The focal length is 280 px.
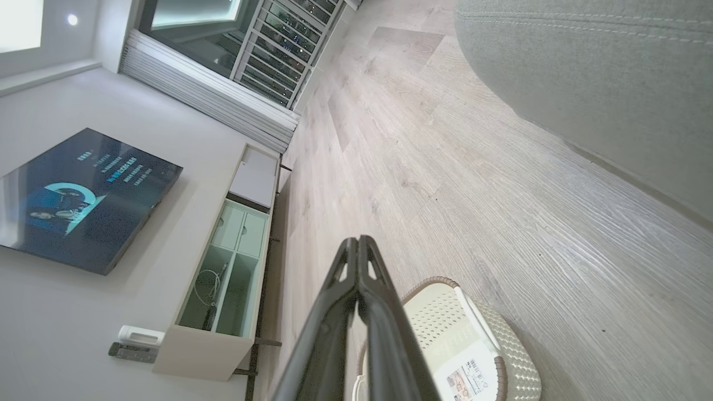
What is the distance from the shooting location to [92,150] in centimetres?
186.4

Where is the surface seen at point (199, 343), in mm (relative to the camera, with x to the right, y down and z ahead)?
(-673, 622, 1183)

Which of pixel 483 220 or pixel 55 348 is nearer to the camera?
pixel 483 220

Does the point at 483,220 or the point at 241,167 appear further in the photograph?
the point at 241,167

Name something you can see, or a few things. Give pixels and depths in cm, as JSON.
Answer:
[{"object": "low white TV cabinet", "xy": [228, 268], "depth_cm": 152.7}, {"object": "wall screen", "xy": [77, 200], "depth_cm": 150.2}]

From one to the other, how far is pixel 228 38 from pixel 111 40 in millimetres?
1352

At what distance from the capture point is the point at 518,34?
26.0 centimetres

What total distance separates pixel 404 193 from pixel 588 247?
1.861ft

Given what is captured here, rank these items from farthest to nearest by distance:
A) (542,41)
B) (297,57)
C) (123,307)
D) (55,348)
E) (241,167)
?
(297,57)
(241,167)
(123,307)
(55,348)
(542,41)

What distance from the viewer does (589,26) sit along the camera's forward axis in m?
0.189

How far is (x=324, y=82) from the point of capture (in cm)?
327.4

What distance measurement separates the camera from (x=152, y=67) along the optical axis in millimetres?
3296

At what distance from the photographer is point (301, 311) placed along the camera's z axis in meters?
1.338

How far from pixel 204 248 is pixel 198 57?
3559 mm

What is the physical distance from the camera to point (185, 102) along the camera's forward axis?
139.07 inches

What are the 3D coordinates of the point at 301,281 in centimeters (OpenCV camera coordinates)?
(-29.2, 43.8, 148.8)

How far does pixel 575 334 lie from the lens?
409 millimetres

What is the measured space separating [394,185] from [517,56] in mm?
767
